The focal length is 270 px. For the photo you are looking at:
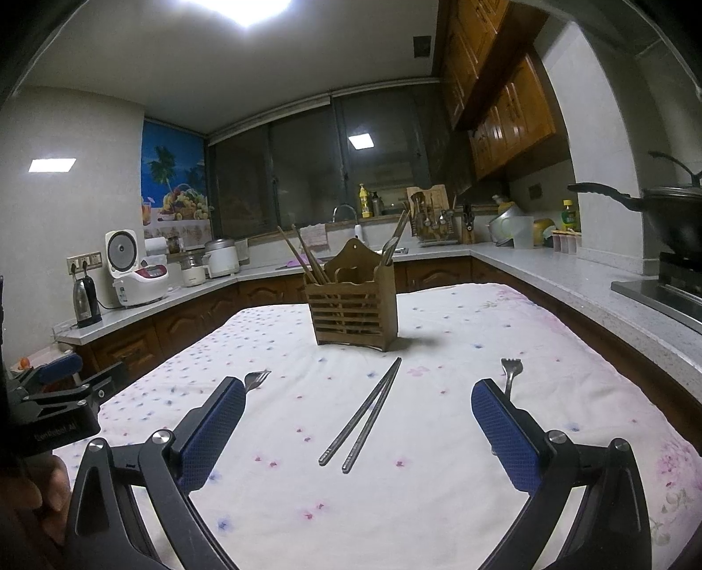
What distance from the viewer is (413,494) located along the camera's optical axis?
157 millimetres

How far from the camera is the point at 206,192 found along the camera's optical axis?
7.519ft

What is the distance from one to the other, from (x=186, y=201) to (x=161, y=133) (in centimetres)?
70.1

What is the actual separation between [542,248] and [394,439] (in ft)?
4.055

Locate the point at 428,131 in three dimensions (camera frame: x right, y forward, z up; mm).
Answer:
(612, 1892, 1253)

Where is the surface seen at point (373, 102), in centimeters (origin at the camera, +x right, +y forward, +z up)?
(18.0, 194.7, 156.5)

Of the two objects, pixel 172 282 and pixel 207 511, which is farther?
pixel 172 282

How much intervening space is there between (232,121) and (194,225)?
3.548ft

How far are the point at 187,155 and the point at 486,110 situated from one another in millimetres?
2440

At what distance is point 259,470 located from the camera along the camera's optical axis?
7.78 inches

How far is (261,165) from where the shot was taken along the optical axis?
2249 mm

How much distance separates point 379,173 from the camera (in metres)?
2.051

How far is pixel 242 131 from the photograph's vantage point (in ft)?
7.114

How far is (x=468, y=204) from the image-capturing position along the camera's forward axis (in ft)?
5.196

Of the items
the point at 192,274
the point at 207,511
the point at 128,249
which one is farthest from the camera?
the point at 192,274

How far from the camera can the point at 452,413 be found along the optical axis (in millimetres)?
248

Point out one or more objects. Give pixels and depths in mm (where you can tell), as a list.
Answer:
- wooden slatted utensil holder (353,313): 449 mm
- wok (674,214)

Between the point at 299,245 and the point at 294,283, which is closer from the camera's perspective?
the point at 294,283
